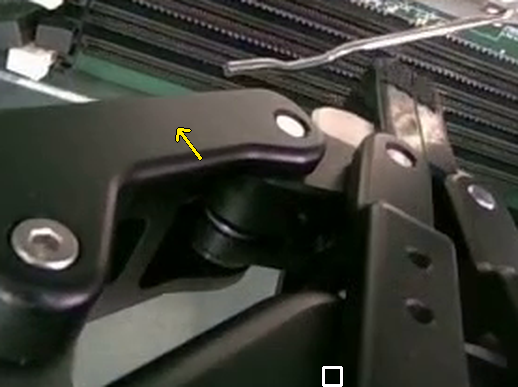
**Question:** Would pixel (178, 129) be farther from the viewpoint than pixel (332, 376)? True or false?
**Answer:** True.

